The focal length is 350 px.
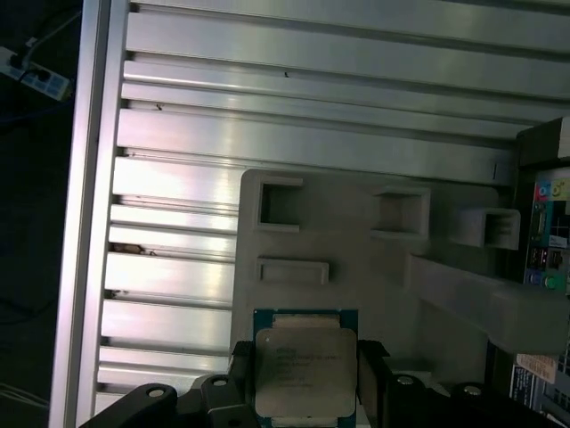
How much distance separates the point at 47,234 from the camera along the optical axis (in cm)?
108.9

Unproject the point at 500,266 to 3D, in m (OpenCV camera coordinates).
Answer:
(0.184, 0.040, 0.296)

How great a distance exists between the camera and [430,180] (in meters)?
0.301

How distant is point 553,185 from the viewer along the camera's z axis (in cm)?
26.4

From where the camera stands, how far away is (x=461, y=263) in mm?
295

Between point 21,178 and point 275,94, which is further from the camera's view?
point 21,178

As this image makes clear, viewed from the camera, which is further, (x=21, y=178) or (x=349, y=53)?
(x=21, y=178)

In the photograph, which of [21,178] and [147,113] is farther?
[21,178]

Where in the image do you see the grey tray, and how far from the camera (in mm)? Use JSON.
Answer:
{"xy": [356, 259], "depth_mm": 291}

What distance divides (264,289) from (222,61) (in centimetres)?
19.1

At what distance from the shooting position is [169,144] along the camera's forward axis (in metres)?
0.291

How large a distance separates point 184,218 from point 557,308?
250 millimetres

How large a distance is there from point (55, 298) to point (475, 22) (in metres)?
1.260

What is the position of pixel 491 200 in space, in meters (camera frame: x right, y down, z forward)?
(0.175, -0.016, 0.295)

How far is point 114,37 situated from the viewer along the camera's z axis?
288 millimetres

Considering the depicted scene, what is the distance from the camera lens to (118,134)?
292mm

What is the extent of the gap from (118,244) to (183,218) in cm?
5.9

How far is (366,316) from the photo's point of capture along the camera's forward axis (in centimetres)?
29.3
